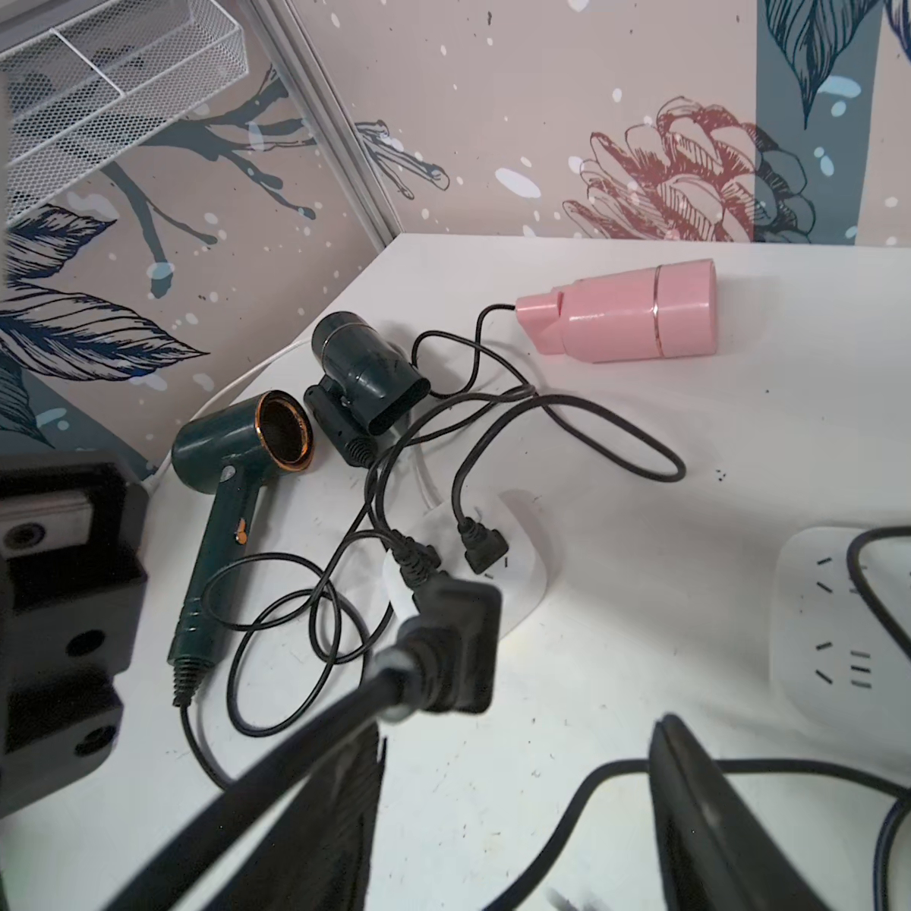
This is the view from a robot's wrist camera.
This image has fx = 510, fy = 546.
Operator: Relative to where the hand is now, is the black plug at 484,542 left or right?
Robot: left
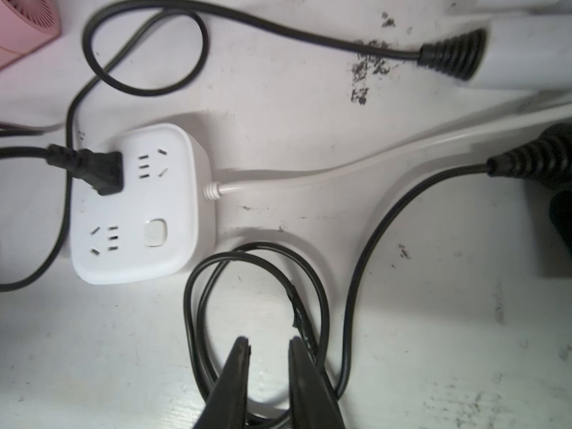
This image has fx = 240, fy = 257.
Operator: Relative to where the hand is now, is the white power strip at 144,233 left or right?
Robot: left
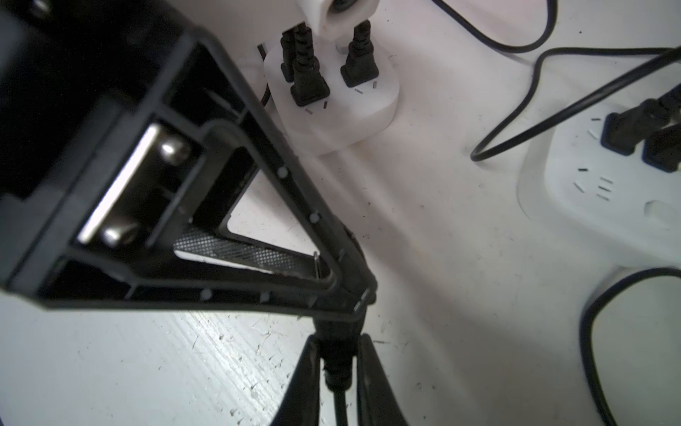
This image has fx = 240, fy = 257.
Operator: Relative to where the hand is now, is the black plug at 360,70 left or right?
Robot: right
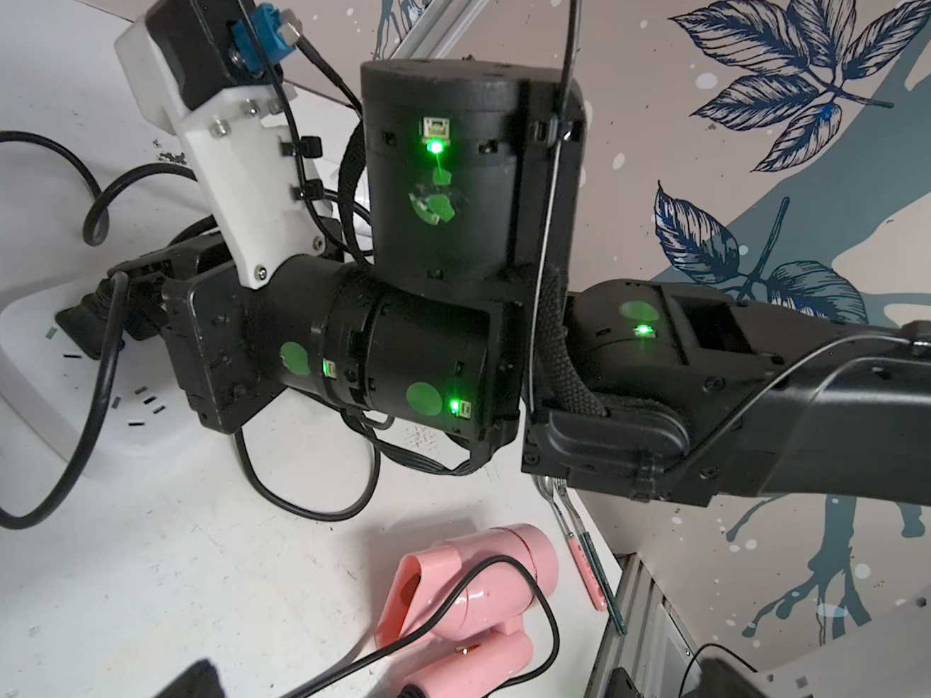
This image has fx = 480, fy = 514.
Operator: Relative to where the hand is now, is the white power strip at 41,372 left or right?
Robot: left
